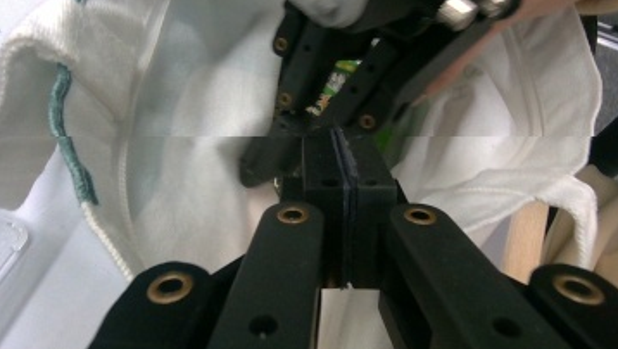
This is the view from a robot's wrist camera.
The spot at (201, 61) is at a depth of 21.2 centimeters.
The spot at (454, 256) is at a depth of 6.5 centimeters.
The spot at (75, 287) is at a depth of 20.4 centimeters.
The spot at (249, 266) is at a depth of 6.3 centimeters.
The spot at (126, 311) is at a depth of 5.6 centimeters.
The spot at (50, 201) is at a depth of 22.0 centimeters.
